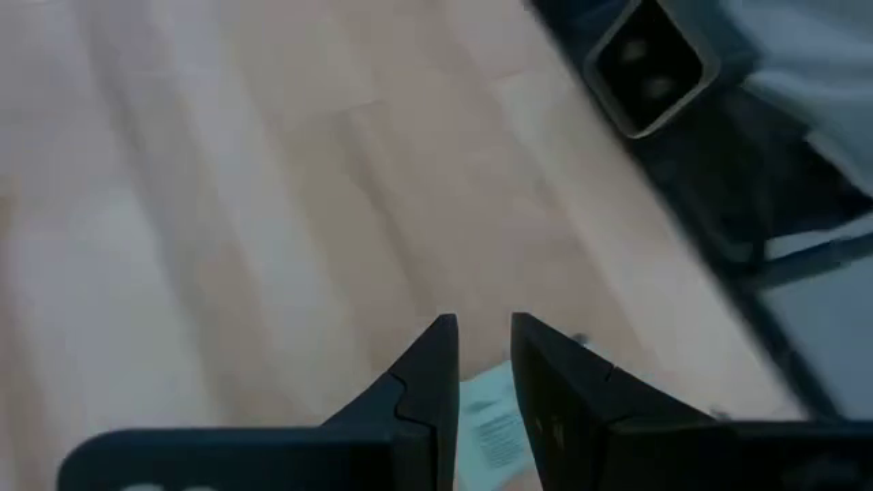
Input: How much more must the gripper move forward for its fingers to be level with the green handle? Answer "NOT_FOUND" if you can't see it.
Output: NOT_FOUND
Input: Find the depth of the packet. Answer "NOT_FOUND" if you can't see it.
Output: Roughly 13.7 centimetres
